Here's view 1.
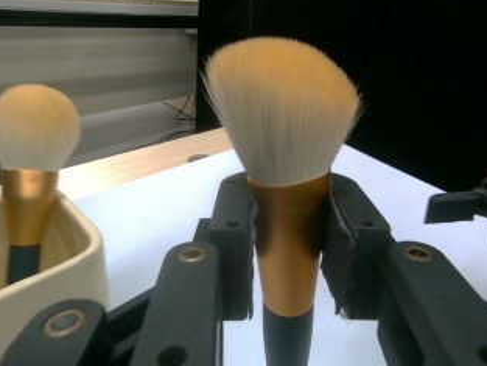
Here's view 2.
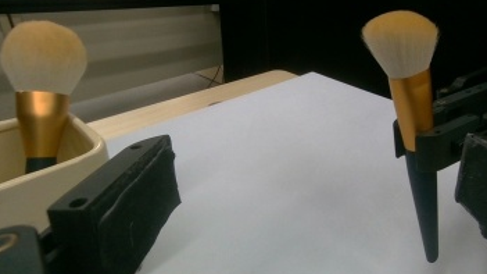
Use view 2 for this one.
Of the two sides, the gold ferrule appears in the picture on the left.
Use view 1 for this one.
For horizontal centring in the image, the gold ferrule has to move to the right.
